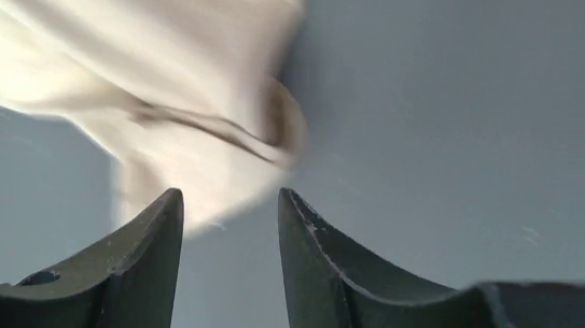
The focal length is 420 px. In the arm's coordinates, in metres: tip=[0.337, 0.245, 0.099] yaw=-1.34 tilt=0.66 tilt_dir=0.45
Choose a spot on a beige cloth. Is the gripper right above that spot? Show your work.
Beige cloth: at (126, 6)
Spot straight below the gripper: (252, 150)
Error right in the image ≈ -0.068 m
Error up in the image ≈ 0.069 m
Image right, in the arm's axes = (cos(yaw), sin(yaw)) = (cos(-1.34), sin(-1.34)) = (0.229, -0.973)
Image up, in the arm's axes = (-sin(yaw), cos(yaw)) = (0.973, 0.229)
Move = error right × image right + error up × image up = -0.068 × (0.229, -0.973) + 0.069 × (0.973, 0.229) = (0.052, 0.082) m
New position = tip + move = (0.337, 0.245) + (0.052, 0.082) = (0.389, 0.327) m
Distance to move = √(0.052² + 0.082²) = 0.097 m
Lined up (within 0.02 m)? 0.097 ≥ 0.02, so no
